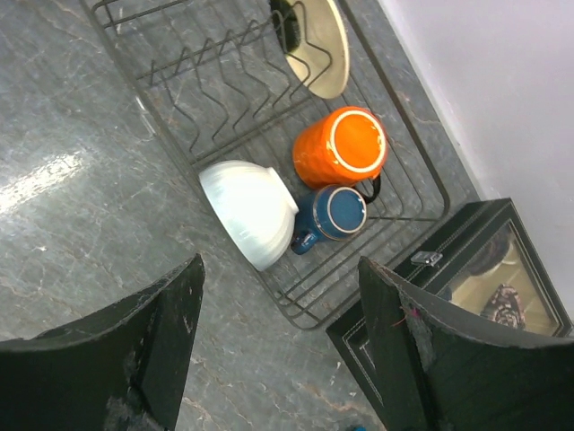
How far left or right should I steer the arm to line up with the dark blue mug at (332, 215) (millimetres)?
Right 52 mm
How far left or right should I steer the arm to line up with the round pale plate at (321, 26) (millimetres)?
Right 44 mm
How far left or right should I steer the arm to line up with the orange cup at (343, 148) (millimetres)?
Right 66 mm
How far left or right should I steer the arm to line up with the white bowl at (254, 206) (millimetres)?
Left 25 mm
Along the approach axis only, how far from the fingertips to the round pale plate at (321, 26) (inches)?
~13.0 in
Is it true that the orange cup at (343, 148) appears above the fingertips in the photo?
Yes
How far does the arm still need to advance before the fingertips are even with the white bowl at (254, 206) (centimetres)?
~12.9 cm
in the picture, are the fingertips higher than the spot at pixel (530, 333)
Yes
